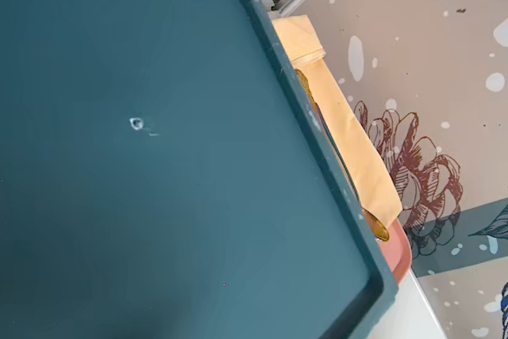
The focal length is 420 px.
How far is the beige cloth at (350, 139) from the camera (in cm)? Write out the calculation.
Real span ≈ 32.0 cm
Edge pixels: (290, 17), (392, 223)
Span in pixels = √((392 - 290)² + (223 - 17)²) = 230 px
Distance = focal length · real span / span in pixels = 420 · 32.0 / 230 = 58.4 cm
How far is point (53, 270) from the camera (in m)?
0.10
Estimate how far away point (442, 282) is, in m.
0.72
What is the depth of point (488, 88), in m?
0.57
